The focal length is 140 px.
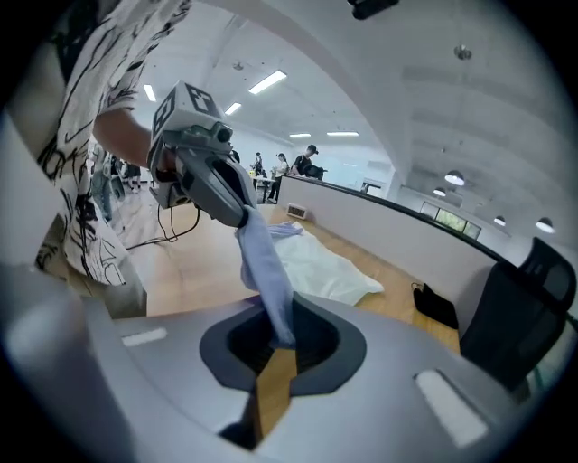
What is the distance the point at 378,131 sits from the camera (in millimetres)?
1828

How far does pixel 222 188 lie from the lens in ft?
0.392

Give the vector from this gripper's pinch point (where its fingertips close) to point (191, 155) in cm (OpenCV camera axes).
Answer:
(-9.3, -12.4, 0.7)

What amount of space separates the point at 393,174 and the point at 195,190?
17.319 feet

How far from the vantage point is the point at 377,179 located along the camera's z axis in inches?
163.01

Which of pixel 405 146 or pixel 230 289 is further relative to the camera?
pixel 405 146

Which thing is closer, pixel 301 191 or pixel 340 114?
pixel 301 191

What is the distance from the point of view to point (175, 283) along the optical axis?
0.234 m

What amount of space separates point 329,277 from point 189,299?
1.109 ft

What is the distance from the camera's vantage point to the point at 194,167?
0.351 ft

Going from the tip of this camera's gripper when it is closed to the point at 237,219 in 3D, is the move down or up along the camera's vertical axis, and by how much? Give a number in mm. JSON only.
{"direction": "up", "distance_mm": 59}

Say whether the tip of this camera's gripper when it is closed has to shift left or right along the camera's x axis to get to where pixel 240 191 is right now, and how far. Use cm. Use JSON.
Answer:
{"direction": "left", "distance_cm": 5.0}

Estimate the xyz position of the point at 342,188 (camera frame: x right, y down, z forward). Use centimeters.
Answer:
(29.4, -20.6, 71.4)

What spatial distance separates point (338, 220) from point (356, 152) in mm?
5068

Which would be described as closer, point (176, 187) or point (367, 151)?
point (176, 187)

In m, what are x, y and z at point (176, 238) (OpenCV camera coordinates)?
(-0.372, 0.041, 0.375)

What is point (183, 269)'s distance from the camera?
0.276 metres

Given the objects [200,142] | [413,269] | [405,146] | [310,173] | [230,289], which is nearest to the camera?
[200,142]

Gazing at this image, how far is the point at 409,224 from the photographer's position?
18.54 inches

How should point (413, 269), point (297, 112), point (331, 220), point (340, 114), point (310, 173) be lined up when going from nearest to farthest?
1. point (413, 269)
2. point (331, 220)
3. point (310, 173)
4. point (340, 114)
5. point (297, 112)

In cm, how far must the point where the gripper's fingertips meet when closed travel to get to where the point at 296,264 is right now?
26.2

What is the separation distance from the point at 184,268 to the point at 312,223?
2.268 feet

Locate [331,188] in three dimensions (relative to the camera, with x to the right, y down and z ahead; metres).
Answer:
(0.242, -0.212, 0.746)

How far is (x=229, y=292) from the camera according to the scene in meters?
0.264

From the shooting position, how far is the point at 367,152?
415.7cm

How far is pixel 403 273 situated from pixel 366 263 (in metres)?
0.186

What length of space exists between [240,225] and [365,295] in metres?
0.391
